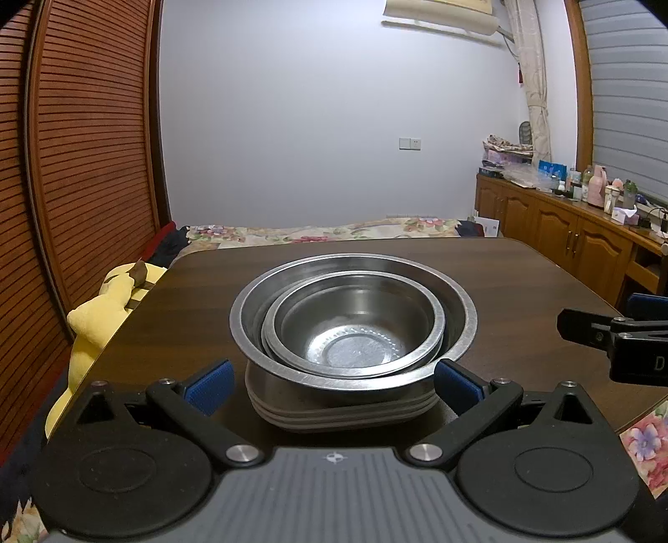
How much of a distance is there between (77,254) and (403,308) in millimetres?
916

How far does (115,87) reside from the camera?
0.708m

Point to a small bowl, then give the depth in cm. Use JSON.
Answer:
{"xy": [355, 330], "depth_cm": 26.5}

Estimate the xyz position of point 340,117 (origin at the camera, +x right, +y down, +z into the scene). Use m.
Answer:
(0.024, -1.181, 1.928)

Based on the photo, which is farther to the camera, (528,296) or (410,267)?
(528,296)

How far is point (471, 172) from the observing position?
2.158 m

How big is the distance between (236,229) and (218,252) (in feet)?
3.381

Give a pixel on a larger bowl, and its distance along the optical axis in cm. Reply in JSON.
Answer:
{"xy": [455, 305], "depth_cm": 21.9}

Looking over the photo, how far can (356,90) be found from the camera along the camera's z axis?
1840mm

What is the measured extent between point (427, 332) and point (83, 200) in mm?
991

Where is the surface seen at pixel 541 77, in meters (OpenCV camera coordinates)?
(1.433, -1.479, 1.436)

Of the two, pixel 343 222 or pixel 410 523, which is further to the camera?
pixel 343 222

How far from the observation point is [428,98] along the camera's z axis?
6.178 feet

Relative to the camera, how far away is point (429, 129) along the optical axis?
6.549ft

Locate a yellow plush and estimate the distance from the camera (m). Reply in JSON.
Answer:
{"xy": [109, 309], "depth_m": 0.450}

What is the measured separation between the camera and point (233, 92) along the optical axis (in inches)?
69.34

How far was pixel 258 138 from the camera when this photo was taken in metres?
1.940

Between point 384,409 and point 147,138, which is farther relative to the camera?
point 147,138

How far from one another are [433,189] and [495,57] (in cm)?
130.0

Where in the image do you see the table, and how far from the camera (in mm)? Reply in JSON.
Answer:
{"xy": [522, 284], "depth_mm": 394}

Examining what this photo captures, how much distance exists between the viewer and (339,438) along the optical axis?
0.198m
